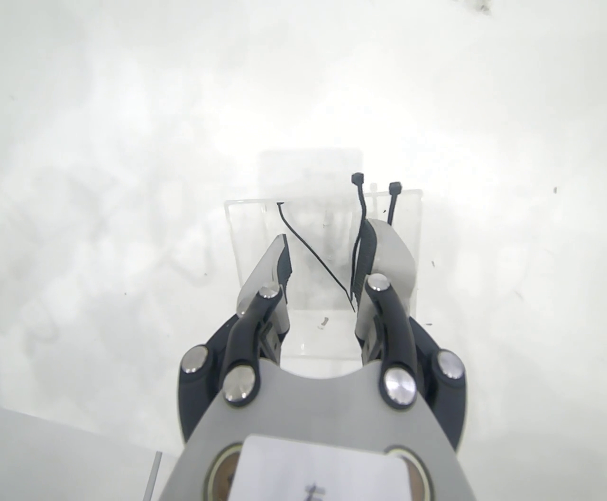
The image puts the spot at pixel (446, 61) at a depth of 114 millimetres.
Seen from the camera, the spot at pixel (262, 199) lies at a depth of 141 millimetres.
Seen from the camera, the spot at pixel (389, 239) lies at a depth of 102 millimetres.
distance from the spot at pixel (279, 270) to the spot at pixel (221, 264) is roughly 74 millimetres
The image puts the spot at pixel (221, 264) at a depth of 156 millimetres.
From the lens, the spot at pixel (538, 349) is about 148 millimetres away.
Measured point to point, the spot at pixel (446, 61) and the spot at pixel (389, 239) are 102 millimetres apart.
